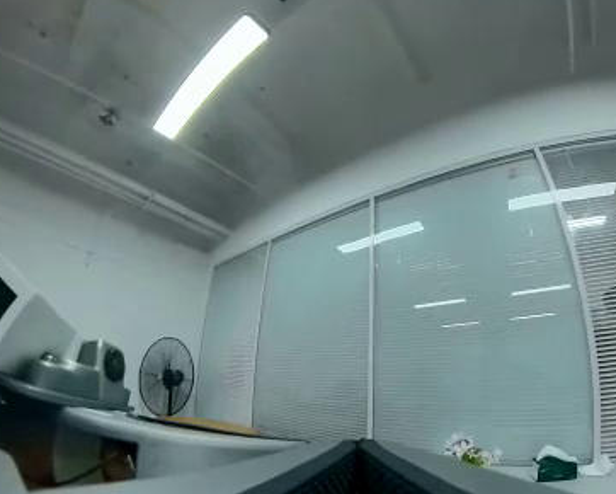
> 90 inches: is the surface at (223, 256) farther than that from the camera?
yes
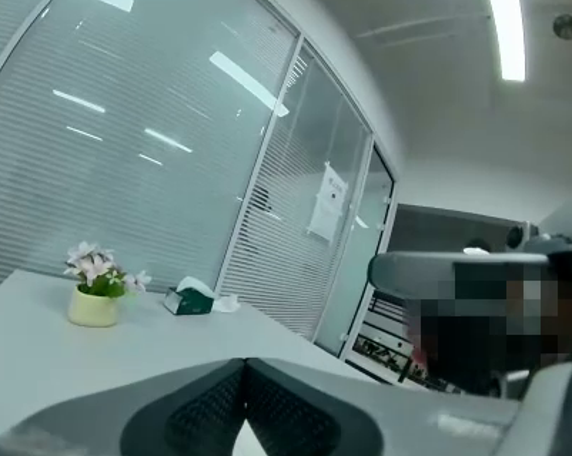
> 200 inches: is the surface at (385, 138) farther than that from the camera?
no
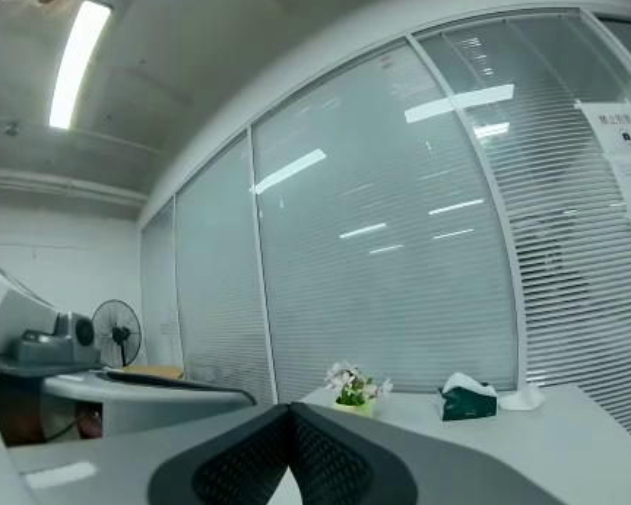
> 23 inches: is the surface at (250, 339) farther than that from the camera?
yes
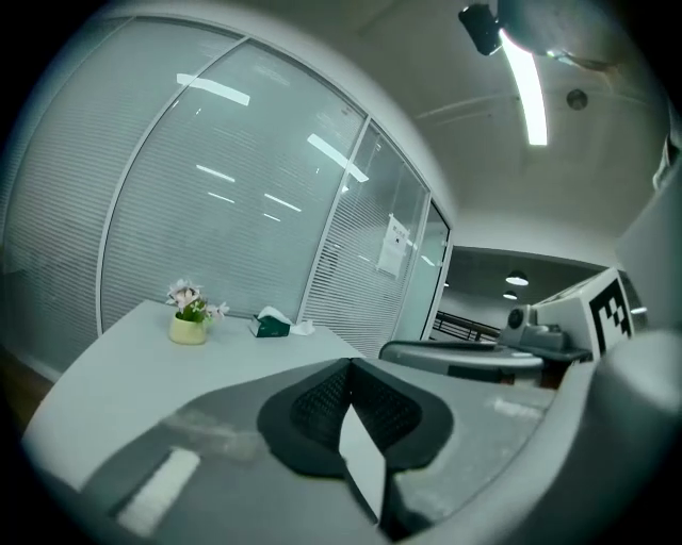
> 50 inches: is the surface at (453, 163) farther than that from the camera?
yes
